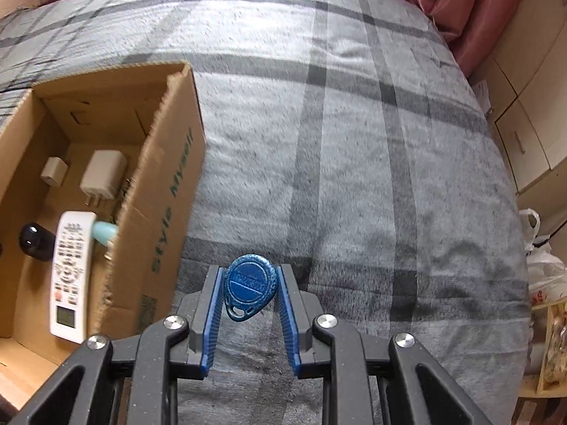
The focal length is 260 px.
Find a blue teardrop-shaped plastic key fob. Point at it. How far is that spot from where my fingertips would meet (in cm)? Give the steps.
Where the fingertips would meet: at (252, 277), depth ≈ 12.9 cm
Blue teardrop-shaped plastic key fob: at (251, 281), depth ≈ 11.7 cm
Ahead = object depth - fingertip depth = 11.7 - 12.9 = -1.2 cm
Right of the fingertips ≈ -0.1 cm
Down from the fingertips ≈ -0.1 cm
Total distance = √(ahead² + right² + down²) = √((-1.2)² + (-0.1)² + (-0.1)²) = 1.2 cm
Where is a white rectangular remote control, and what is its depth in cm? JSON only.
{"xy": [70, 271], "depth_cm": 20.6}
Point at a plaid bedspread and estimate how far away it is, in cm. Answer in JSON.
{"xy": [354, 165], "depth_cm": 27.9}
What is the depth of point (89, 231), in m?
0.220
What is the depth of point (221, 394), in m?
0.180
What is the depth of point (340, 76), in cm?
34.9
